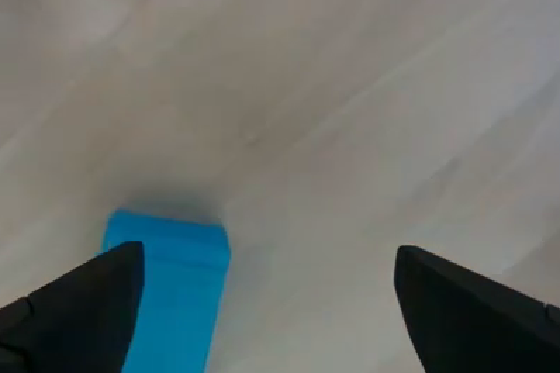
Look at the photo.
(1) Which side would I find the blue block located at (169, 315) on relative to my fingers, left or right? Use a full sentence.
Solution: To reach the blue block located at (169, 315), the hand has to go left.
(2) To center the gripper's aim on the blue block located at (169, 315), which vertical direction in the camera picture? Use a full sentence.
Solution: Aiming the end effector at the blue block located at (169, 315) requires, in the camera image, a move down.
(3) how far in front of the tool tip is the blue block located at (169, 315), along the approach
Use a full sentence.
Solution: The approach depth from the fingertips to the blue block located at (169, 315) is about 6 mm.
